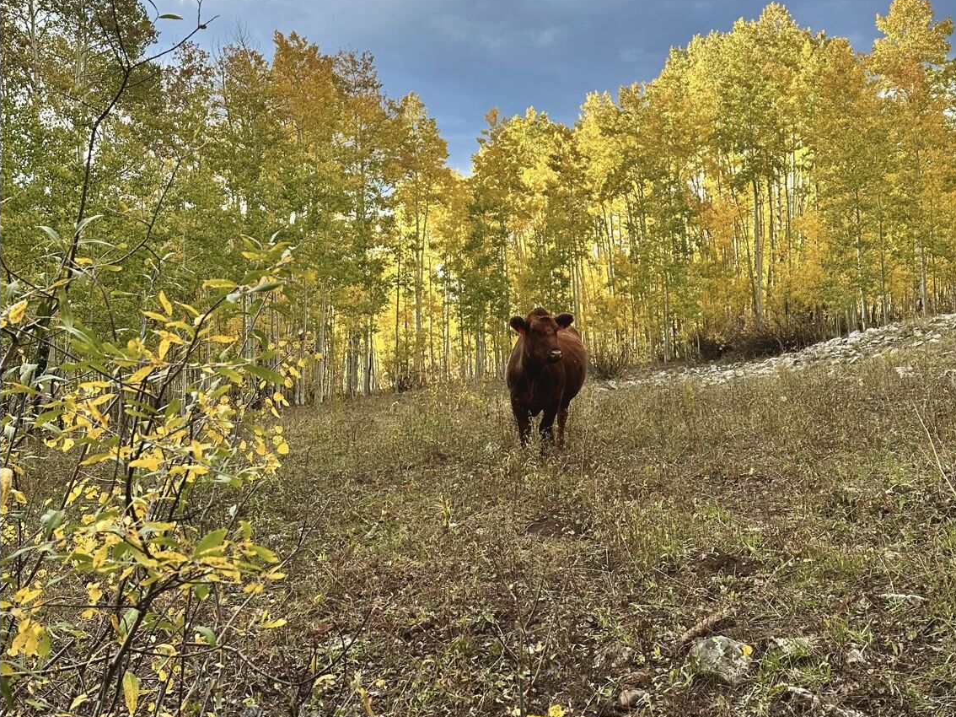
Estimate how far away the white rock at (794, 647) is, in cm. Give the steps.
Edges: (769, 647), (814, 645)
Actual span ≈ 17.8 cm
Span in pixels = √((814 − 769)² + (647 − 645)²) = 45 px
Focal length ≈ 640 px
Distance from the camera = focal length × actual span / span in pixels = 640 × 17.8 / 45 = 253.2 cm
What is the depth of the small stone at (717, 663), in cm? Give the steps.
Edges: (691, 646), (750, 669)
Actual span ≈ 24.6 cm
Span in pixels = √((750 − 691)² + (669 − 646)²) = 63 px
Distance from the camera = focal length × actual span / span in pixels = 640 × 24.6 / 63 = 249.9 cm
